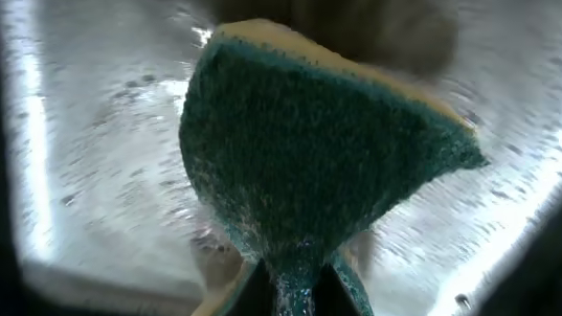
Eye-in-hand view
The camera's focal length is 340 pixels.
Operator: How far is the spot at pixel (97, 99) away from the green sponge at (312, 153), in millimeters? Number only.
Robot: 69
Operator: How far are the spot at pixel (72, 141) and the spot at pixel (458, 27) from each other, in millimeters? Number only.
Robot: 118
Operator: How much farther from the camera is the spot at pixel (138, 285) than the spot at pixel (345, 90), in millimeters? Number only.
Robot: 63
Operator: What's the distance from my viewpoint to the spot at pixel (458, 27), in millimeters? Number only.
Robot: 87
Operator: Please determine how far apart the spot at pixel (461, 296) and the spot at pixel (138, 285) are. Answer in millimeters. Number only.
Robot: 127
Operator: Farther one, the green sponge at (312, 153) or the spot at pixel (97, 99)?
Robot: spot at pixel (97, 99)
